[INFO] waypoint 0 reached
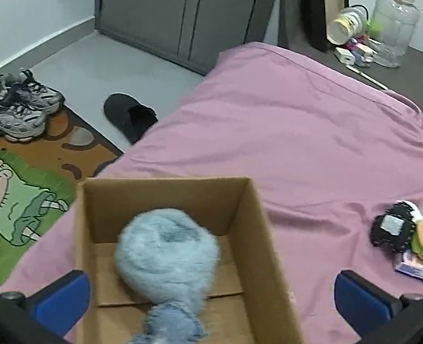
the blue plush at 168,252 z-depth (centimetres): 29.6
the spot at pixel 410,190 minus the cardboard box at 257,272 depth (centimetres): 16.6
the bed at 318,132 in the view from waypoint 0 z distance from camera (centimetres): 53.2
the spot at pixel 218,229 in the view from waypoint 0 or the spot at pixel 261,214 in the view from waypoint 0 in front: spot at pixel 261,214 in the view from waypoint 0
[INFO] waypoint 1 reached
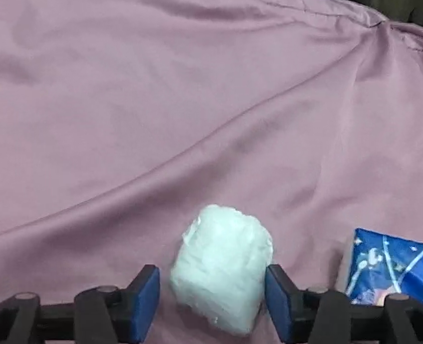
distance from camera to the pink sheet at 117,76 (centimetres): 20.1
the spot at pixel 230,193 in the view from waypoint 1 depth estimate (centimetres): 18.5
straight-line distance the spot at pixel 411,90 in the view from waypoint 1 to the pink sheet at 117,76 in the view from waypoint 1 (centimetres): 22.9
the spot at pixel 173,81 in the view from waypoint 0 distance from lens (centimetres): 139.1
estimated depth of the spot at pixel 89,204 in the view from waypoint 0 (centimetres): 31.4
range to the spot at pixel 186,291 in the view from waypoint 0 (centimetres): 28.9
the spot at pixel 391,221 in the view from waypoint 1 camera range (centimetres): 20.5
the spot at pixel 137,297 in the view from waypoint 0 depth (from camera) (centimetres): 32.7
